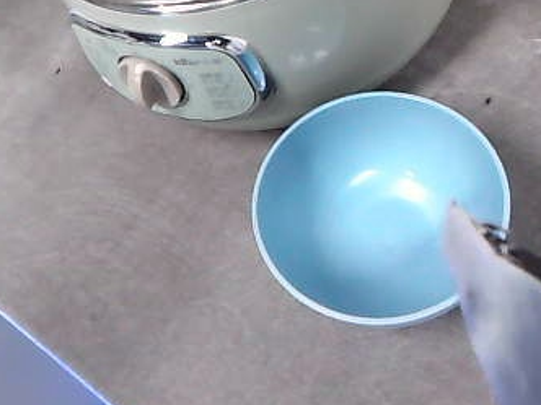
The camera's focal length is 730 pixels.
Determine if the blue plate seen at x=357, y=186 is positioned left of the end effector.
no
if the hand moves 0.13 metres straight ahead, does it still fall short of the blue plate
yes
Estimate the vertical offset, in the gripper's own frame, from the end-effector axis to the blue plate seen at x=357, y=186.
down: 0.120 metres
